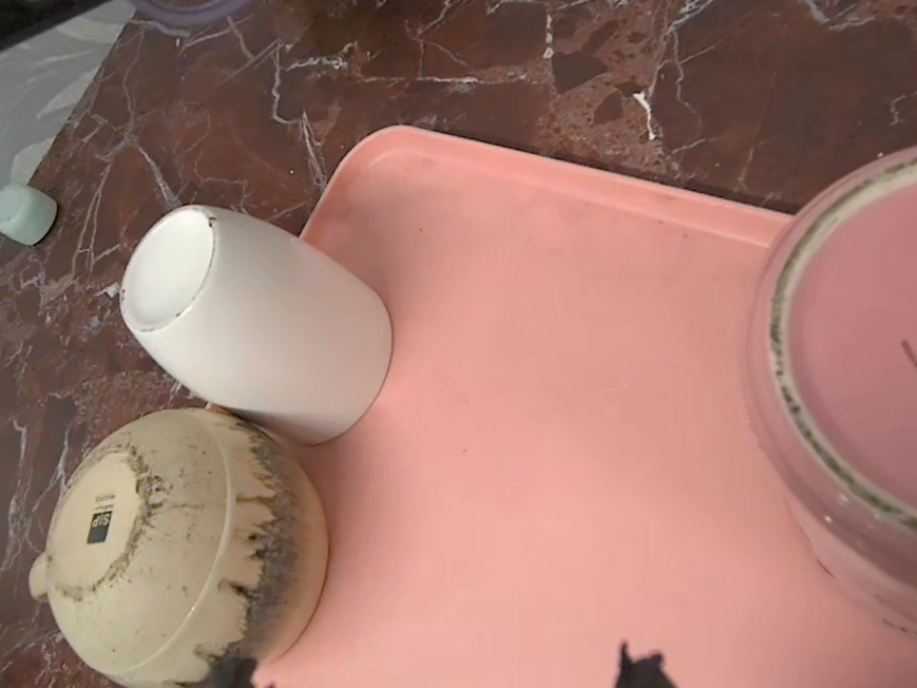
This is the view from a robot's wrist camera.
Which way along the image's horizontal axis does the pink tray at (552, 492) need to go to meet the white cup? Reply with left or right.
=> Left
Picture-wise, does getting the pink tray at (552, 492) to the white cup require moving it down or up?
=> Up
